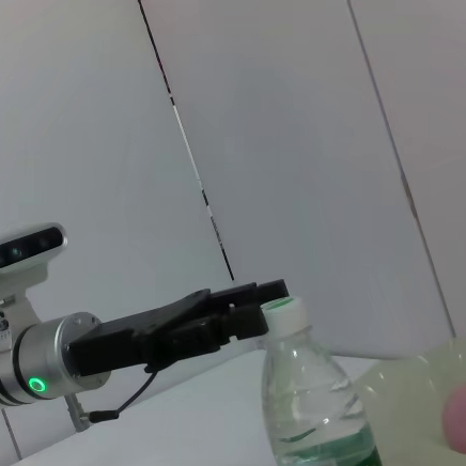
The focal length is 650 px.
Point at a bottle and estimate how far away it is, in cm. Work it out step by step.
Pixel: (319, 430)
Edges: (266, 427), (358, 399)
Size in pixels = sqrt((358 - 266)^2 + (427 - 399)^2) = 96 px
True size ≈ 5.7 cm
Depth = focal length * true size / size in pixels = 650 * 5.7 / 96 = 38.6 cm
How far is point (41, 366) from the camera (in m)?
0.471
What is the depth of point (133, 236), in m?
0.993
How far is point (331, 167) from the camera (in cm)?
77.1
